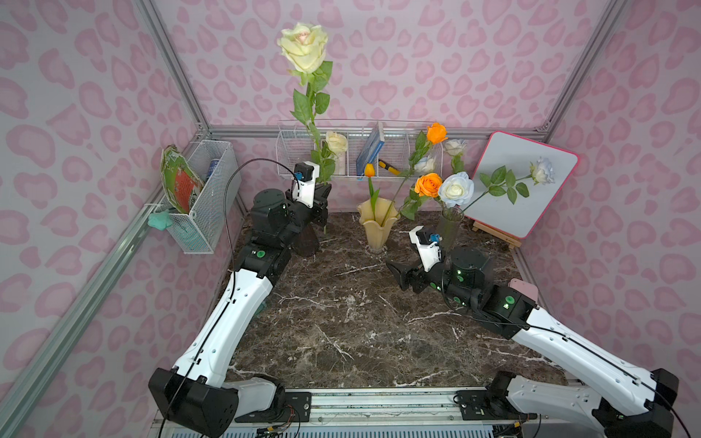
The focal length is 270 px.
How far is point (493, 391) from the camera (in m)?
0.657
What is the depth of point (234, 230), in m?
1.210
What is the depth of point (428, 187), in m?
0.735
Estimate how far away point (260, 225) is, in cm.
49.8
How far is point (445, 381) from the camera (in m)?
0.791
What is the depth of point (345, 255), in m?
1.083
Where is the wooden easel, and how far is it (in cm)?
(512, 242), 107.3 cm
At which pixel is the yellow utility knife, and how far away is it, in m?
(384, 164), 0.997 m
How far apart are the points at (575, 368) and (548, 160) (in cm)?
55.8
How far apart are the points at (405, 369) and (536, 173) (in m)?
0.673
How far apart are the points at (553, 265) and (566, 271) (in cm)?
7.7
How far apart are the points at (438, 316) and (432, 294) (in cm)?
7.7
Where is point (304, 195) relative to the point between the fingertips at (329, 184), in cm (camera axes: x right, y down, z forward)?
-4.3, 3.9, -8.9
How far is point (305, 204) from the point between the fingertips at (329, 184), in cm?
10.8
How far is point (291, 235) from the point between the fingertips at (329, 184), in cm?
18.0
